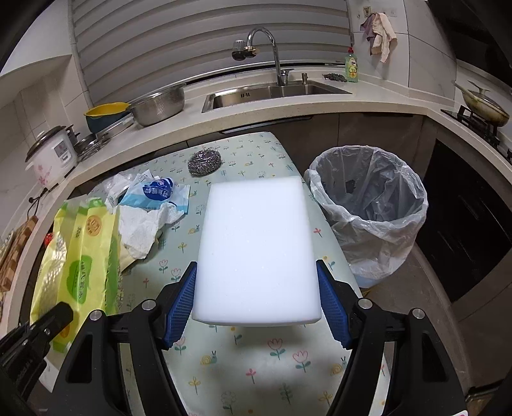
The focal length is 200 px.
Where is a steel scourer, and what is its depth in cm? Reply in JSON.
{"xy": [205, 163], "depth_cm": 39.8}
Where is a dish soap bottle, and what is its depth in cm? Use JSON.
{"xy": [352, 67], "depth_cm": 77.7}
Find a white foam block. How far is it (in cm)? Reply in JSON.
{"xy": [256, 256], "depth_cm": 10.9}
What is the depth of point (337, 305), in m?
0.074
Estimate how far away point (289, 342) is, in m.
0.170
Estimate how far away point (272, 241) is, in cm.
11.3
